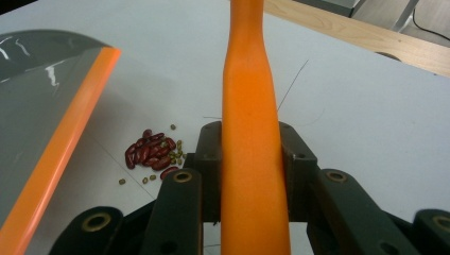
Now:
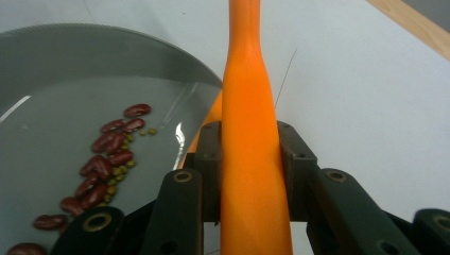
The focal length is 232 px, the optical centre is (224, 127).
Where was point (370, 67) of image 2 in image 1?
[224, 38]
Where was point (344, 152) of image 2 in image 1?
[205, 92]
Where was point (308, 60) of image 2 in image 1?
[179, 48]
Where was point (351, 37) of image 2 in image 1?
[210, 25]
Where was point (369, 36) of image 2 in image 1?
[223, 20]
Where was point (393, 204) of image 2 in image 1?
hidden
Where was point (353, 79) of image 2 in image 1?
[212, 49]
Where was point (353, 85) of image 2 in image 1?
[212, 53]
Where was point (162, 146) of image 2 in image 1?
[87, 126]
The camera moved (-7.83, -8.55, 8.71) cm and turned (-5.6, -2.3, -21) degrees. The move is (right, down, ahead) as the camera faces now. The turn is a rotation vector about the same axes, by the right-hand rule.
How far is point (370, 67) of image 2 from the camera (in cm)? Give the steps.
In image 1: (224, 38)
Lens distortion: small
Corrected for the turn = (224, 38) rotated by (5.6, 2.3, 21) degrees = (271, 19)
Parallax in x = 271 - 370 = -99 px
Pixels from centre = 271 - 224 = 47 px
Depth = (focal length × move right - pixels from centre × move ahead) / parallax = (232 × (-7.83) - 47 × 8.71) / (-99) = (-1816.56 - 409.37) / (-99) = -2225.93 / (-99) = 22.5 cm
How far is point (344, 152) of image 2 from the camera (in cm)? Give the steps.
In image 1: (205, 92)
Lens distortion: small
Corrected for the turn = (205, 92) rotated by (5.6, 2.3, 21) degrees = (232, 66)
Parallax in x = 232 - 344 = -112 px
Pixels from centre = 232 - 224 = 8 px
Depth = (focal length × move right - pixels from centre × move ahead) / parallax = (232 × (-7.83) - 8 × 8.71) / (-112) = (-1816.56 - 69.68) / (-112) = -1886.24 / (-112) = 16.8 cm
